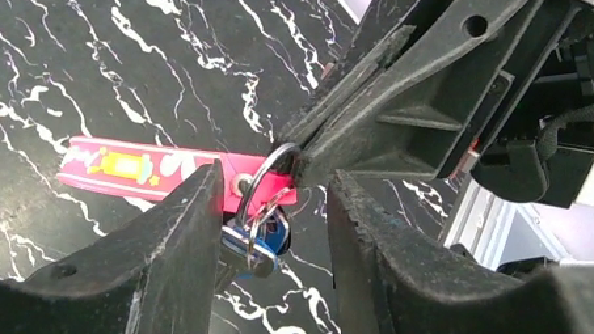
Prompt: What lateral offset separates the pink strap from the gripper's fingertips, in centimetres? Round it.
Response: left: 6 cm

